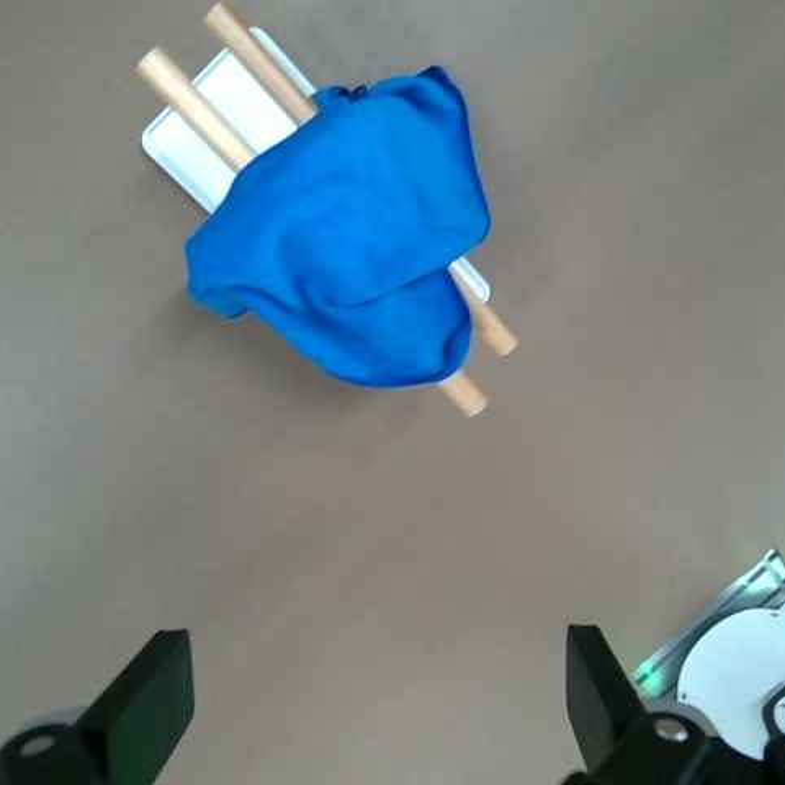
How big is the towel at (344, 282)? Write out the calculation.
True span ≈ 13.7 cm
Endpoints: (312, 118), (365, 384)
Span in pixels = √((365 − 312)² + (384 − 118)²) = 271 px
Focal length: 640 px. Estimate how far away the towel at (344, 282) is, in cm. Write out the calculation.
Depth = focal length × true span ÷ span in pixels = 640 × 13.7 ÷ 271 = 32.4 cm
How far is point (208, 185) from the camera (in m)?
0.414
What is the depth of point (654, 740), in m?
0.101
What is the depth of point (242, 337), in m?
0.450
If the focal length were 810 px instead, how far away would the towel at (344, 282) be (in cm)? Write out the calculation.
Depth = focal length × true span ÷ span in pixels = 810 × 13.7 ÷ 271 = 40.9 cm
